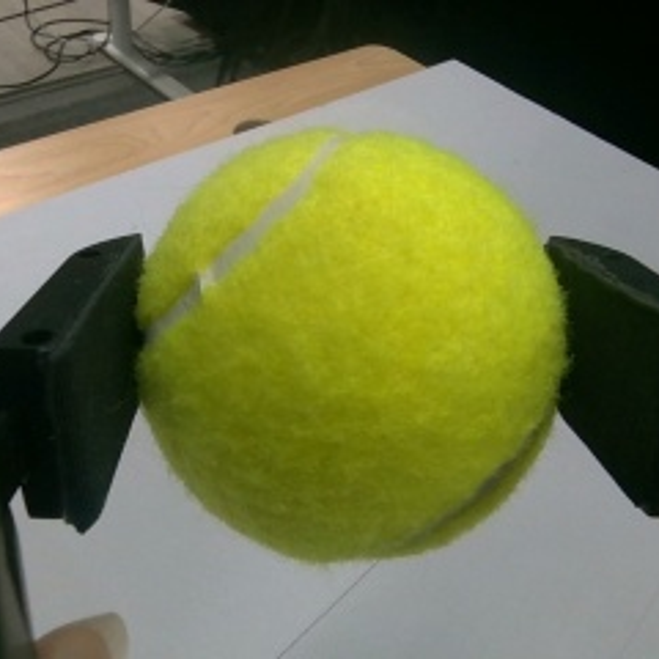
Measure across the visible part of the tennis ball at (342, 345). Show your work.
Physical size ≈ 6.6 cm
Edges: (144, 345), (567, 345)
Size in the image = 567 - 144 = 423 px
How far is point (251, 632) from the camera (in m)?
0.23
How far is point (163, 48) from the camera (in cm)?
212.5
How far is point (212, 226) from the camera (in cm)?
8.8
